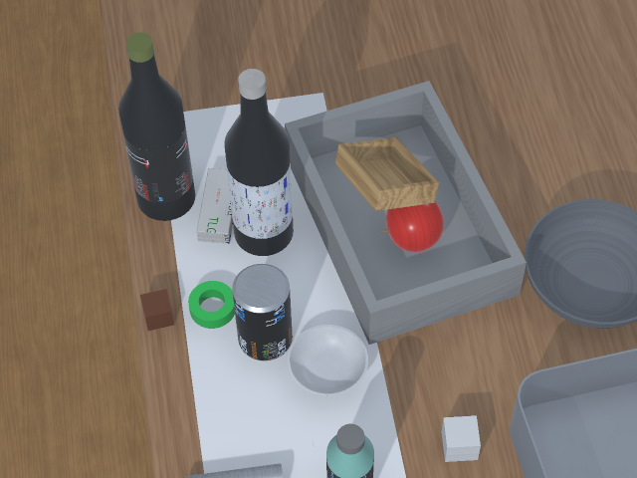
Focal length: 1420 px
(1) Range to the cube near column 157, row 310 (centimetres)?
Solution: 171 cm.
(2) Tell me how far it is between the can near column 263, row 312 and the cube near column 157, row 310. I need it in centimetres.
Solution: 17 cm.
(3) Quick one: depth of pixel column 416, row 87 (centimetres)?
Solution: 184 cm.
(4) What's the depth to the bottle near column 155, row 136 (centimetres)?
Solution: 167 cm.
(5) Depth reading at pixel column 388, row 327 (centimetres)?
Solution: 170 cm.
